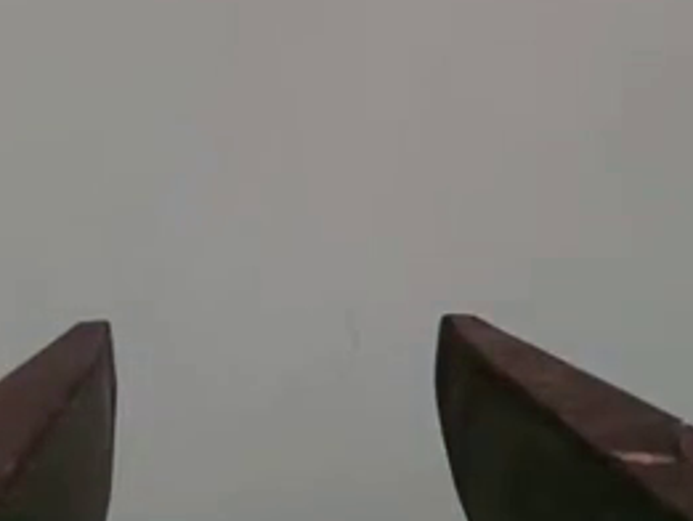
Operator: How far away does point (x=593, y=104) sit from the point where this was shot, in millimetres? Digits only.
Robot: 229
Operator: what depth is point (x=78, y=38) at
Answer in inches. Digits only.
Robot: 8.7
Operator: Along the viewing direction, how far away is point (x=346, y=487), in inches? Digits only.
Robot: 6.3
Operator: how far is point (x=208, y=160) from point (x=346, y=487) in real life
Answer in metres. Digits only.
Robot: 0.083
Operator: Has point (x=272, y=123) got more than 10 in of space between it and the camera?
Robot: no
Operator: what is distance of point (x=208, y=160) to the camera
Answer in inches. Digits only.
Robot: 7.9
